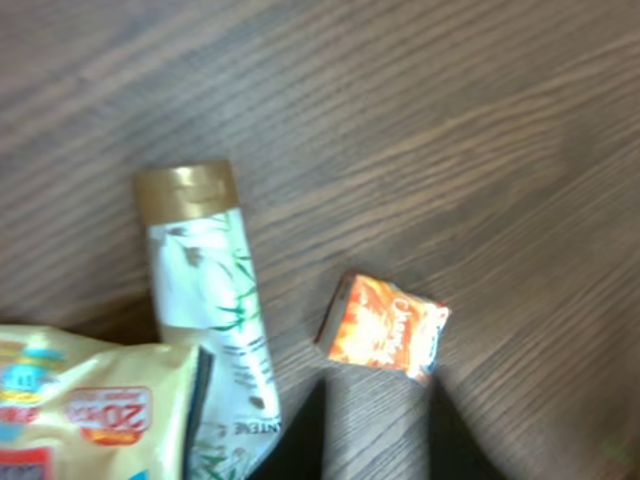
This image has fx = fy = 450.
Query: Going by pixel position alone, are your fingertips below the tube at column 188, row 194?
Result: Yep
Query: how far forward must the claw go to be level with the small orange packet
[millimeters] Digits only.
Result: 145
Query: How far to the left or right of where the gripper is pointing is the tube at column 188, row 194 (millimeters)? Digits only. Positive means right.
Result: -85
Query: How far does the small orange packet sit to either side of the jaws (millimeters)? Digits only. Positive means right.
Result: 10
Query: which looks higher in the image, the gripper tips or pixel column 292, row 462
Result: The gripper tips
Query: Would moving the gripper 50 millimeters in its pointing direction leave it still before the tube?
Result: Yep
